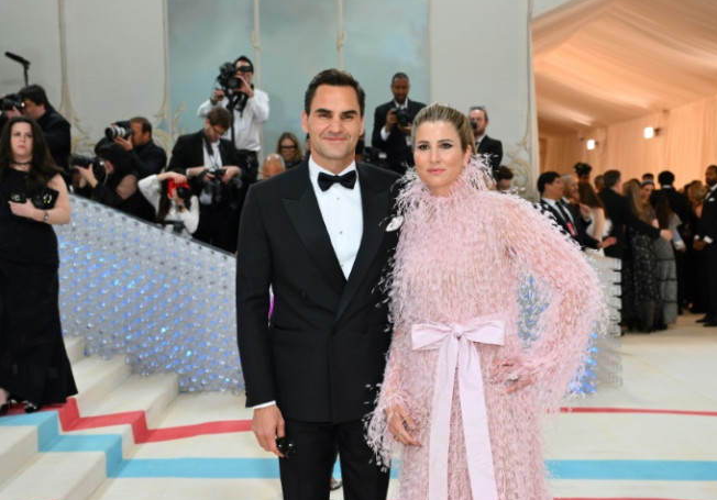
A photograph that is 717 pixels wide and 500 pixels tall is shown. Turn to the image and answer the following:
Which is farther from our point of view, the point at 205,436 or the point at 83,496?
the point at 205,436

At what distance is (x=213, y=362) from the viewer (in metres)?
6.75

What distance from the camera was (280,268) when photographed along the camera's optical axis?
2404mm

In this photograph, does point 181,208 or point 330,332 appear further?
point 181,208

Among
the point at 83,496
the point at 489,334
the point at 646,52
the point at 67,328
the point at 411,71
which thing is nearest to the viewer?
the point at 489,334

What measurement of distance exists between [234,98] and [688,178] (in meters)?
10.1

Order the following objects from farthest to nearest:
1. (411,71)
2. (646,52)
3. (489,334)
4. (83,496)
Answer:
(646,52), (411,71), (83,496), (489,334)

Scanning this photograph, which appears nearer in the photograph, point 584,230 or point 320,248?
point 320,248

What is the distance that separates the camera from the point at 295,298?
2.40m

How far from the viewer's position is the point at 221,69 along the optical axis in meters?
7.45

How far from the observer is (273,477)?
4.69m

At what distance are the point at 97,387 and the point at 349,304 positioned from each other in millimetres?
3784

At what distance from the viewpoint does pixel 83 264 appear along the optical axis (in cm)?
665

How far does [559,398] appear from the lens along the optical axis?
2453mm

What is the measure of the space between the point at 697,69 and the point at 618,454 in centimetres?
984

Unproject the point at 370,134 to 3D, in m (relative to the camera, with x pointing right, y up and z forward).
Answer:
(0.14, 1.36, 10.55)

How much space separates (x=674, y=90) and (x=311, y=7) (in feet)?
23.9

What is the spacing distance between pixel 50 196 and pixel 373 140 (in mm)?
3773

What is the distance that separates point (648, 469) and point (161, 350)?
368 cm

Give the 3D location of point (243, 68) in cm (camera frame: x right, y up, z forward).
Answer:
(-95, 151, 745)

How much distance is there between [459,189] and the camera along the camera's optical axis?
2.43 metres

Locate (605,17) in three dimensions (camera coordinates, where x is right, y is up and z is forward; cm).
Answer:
(345, 326, 1259)

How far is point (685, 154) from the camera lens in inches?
606
